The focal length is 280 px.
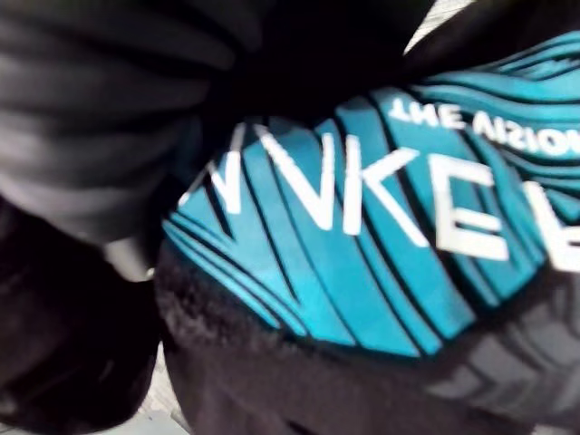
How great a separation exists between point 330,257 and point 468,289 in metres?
0.037

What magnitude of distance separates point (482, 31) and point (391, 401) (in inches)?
6.95

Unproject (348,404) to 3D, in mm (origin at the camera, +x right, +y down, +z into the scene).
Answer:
(18, 47, 78)

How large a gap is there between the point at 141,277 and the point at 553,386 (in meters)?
0.122

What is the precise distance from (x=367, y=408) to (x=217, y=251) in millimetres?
59

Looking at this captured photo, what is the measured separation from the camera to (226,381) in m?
0.087

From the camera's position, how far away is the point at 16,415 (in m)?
0.109

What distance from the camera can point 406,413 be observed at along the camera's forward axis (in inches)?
3.04

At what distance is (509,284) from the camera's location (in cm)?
7.6

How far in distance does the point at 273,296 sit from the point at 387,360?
0.112 ft

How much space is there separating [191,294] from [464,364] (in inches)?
3.01

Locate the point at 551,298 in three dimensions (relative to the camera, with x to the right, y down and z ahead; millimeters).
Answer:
(73, 18, 77)

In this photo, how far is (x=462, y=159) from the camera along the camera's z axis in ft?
0.271

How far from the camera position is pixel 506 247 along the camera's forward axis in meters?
0.086

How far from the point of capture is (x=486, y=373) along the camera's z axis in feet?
0.244

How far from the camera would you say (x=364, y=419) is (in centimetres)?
7.8

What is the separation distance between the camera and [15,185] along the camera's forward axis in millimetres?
59

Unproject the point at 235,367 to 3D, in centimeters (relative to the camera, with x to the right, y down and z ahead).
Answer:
(-1.4, 3.9, 8.3)
